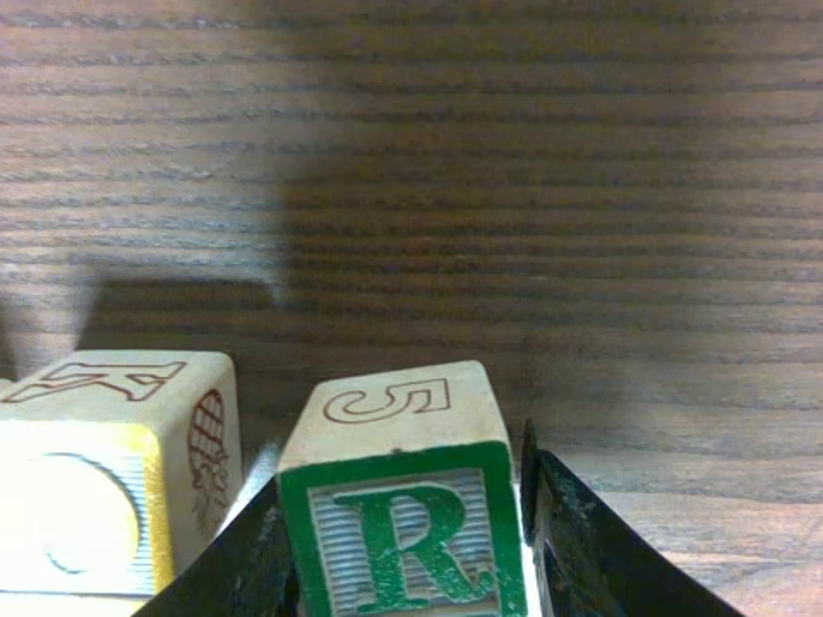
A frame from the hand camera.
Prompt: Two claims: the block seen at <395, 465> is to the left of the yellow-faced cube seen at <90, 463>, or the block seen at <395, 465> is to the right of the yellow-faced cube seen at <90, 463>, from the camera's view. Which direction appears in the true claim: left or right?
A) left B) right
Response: B)

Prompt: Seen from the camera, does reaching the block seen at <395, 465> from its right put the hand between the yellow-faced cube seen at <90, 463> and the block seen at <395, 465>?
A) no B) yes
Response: A)

